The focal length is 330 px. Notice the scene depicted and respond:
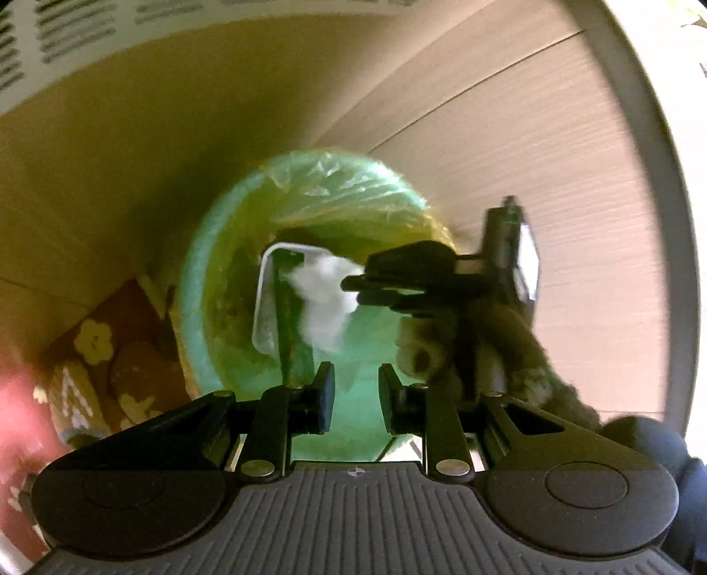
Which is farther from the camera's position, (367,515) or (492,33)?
(492,33)

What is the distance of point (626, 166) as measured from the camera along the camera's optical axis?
197 millimetres

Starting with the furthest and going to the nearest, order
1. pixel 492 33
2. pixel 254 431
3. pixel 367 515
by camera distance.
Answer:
pixel 492 33, pixel 254 431, pixel 367 515

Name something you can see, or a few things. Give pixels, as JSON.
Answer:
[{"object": "green bag", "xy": [199, 274]}, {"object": "furry brown sleeve", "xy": [530, 354]}, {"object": "crumpled white tissue", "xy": [324, 304]}, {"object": "red floral mat", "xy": [110, 354]}, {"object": "white plastic tray", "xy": [264, 301]}]

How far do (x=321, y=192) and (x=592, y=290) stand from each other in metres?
0.309

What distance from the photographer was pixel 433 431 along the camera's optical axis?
0.075 metres

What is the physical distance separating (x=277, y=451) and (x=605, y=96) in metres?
0.314

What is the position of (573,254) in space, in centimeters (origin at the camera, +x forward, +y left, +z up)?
(28.6, -22.6, 3.9)

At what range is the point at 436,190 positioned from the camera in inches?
14.27

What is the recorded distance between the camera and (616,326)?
284 mm

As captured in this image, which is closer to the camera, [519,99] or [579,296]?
[519,99]

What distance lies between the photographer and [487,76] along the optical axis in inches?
9.39

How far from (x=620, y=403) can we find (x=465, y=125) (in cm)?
41.3

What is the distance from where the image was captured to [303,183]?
0.311m

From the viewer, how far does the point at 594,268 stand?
27.5 centimetres

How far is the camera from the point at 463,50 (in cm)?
23.4

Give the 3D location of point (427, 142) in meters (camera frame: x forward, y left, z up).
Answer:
(0.329, -0.080, 0.163)

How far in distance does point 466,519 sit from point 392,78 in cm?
37.0
